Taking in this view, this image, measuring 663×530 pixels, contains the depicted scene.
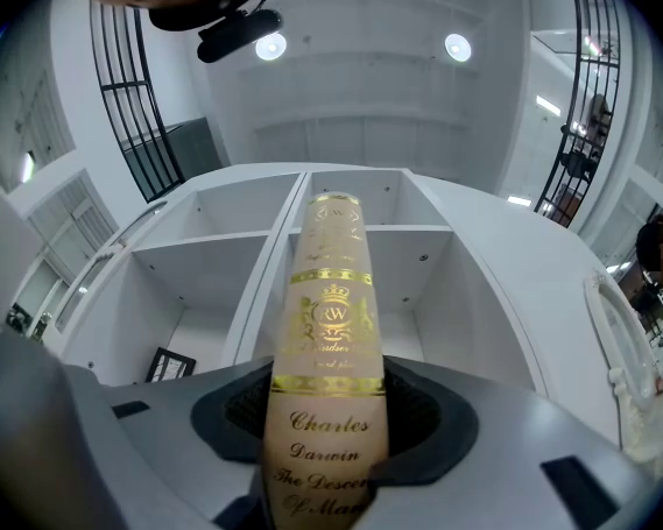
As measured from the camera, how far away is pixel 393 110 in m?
2.831

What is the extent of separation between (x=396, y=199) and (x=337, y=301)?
1.708 feet

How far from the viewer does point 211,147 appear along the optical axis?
296.2cm

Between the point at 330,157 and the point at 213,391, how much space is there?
171.02 inches

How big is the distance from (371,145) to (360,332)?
433.5 centimetres

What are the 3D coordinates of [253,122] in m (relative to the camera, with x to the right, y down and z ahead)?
(-1.724, -3.144, 3.101)

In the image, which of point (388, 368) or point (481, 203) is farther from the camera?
point (481, 203)

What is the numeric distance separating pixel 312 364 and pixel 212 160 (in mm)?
4671

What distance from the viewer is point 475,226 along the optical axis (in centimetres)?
66.9

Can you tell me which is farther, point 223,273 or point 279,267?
point 223,273

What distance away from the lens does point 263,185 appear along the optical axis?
50.4 cm

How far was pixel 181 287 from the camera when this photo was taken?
374 millimetres

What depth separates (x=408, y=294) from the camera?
0.351 meters

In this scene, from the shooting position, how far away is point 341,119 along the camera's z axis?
3.072 m

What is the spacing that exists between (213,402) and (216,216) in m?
0.692

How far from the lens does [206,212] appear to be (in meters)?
0.555

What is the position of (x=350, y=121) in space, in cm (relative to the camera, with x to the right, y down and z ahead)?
(37.8, -300.1, 309.2)

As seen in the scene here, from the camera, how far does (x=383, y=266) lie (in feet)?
0.975

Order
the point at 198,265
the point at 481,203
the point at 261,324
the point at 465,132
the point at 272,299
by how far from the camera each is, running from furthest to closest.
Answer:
the point at 465,132 → the point at 481,203 → the point at 198,265 → the point at 272,299 → the point at 261,324

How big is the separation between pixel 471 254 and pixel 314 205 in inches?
8.51

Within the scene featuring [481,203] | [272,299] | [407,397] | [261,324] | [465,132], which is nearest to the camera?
[407,397]

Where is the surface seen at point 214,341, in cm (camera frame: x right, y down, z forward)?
(-29.5, 19.2, 37.5)

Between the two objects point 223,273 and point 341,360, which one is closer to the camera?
point 341,360
